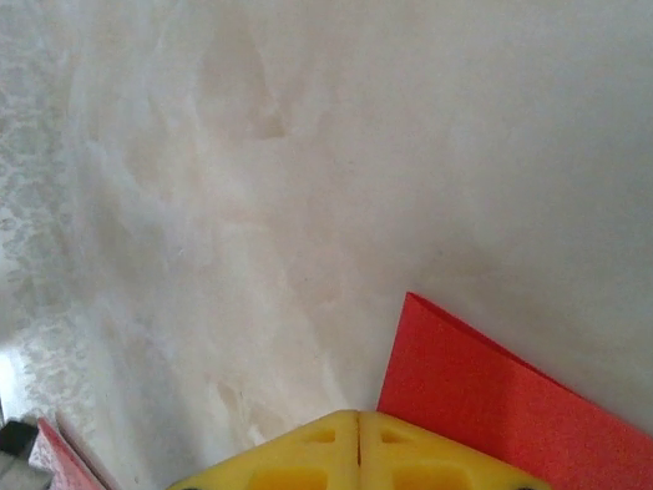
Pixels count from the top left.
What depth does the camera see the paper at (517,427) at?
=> roughly 2.7 inches
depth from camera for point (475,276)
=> roughly 2.8 inches
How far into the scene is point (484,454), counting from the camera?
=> roughly 2.8 inches
